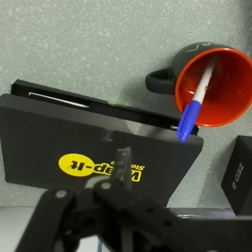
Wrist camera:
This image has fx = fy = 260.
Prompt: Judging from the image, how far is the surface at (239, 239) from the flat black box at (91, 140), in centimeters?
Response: 26.3

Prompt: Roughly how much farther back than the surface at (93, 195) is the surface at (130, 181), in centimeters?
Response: 3.3

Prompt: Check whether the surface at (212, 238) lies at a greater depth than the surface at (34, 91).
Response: nope

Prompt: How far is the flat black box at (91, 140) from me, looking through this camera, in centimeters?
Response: 33.2

